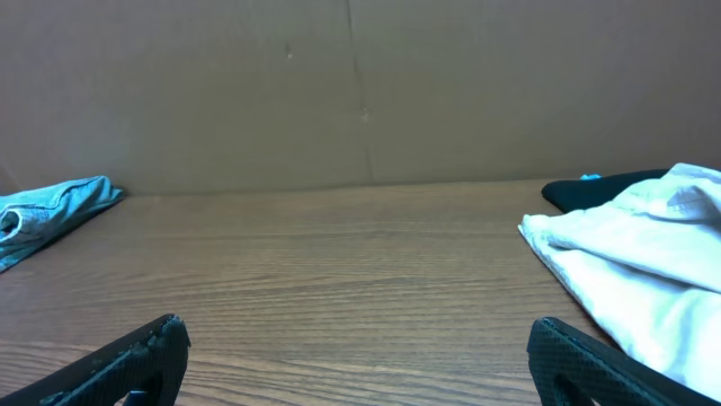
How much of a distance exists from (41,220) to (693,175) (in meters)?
0.921

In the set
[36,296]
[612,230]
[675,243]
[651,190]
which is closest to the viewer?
[675,243]

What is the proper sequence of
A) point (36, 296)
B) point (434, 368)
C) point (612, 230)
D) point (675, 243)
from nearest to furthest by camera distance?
point (434, 368) < point (675, 243) < point (612, 230) < point (36, 296)

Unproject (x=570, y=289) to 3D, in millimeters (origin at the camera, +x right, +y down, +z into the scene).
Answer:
(202, 83, 344)

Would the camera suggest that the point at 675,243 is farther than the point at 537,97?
No

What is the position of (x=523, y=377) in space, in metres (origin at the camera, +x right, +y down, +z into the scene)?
(0.129, 0.136, 0.282)

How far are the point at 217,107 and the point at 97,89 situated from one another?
230mm

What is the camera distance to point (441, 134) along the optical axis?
58.9 centimetres

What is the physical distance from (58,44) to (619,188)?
2.954 ft

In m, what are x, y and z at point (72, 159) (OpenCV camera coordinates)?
(-0.581, -0.086, 0.739)

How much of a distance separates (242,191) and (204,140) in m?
0.115

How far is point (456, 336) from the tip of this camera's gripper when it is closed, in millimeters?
263

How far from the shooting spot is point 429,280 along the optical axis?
400 mm

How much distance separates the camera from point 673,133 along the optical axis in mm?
536

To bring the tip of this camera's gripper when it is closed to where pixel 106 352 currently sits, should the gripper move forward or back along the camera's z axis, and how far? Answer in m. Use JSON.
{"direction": "back", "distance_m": 0.025}

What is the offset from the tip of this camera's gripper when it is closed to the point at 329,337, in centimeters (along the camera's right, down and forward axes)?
(-2.6, 9.3, 24.9)

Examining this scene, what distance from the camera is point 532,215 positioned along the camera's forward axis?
46.0cm

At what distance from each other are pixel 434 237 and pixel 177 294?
32.4 cm

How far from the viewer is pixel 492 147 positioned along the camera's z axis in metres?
0.586

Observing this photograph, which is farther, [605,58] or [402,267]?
[605,58]

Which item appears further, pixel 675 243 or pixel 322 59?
pixel 322 59

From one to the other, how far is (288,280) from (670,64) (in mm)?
583

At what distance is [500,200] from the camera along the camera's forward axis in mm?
546

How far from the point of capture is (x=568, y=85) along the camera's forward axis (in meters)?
0.523

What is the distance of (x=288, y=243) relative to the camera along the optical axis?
511 millimetres

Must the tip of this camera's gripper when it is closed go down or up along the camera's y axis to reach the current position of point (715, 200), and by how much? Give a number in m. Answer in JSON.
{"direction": "up", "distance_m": 0.036}

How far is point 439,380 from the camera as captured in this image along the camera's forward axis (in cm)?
28.9
